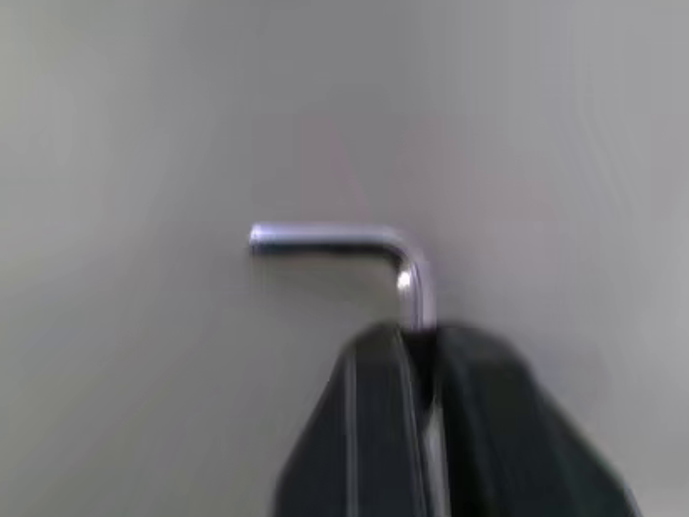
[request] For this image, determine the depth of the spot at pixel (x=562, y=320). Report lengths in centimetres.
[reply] 10.3
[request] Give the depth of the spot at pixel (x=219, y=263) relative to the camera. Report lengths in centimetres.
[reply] 10.1
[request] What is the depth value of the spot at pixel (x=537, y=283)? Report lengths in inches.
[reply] 4.1
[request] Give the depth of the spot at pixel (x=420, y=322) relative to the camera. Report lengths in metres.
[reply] 0.099
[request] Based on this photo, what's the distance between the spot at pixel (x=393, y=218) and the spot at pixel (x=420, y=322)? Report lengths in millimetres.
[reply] 16
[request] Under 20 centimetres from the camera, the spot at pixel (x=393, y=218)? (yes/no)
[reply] Yes
